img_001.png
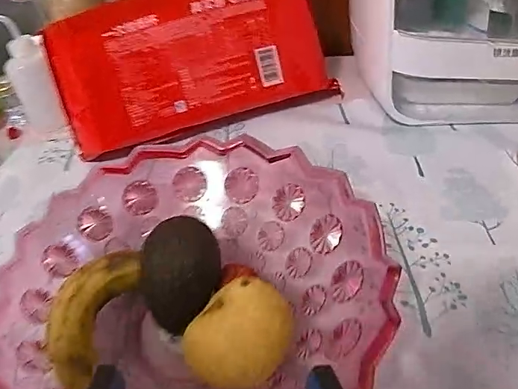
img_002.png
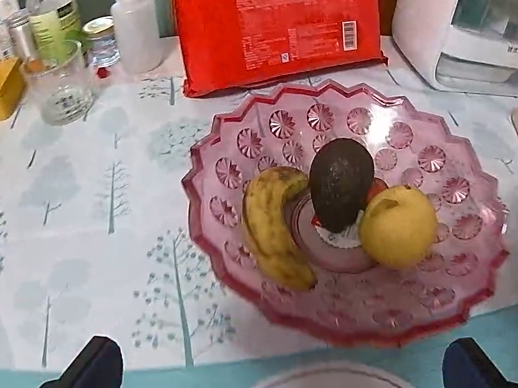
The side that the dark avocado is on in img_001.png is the left.
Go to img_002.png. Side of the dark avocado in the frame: right.
